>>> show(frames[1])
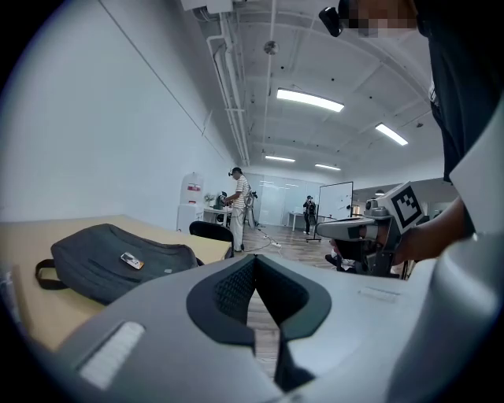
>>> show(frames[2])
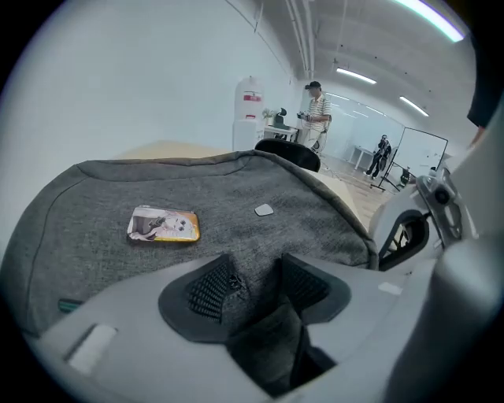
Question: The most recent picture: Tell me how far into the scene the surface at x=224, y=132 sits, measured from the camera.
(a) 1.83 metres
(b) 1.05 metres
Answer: (b) 1.05 metres

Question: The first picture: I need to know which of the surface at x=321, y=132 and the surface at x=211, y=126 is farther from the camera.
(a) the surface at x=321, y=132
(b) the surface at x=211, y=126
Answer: (a) the surface at x=321, y=132

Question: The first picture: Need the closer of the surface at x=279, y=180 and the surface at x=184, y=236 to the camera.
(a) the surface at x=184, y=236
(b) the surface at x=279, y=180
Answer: (a) the surface at x=184, y=236

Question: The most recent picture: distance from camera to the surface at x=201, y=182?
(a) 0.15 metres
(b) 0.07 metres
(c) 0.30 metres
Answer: (a) 0.15 metres

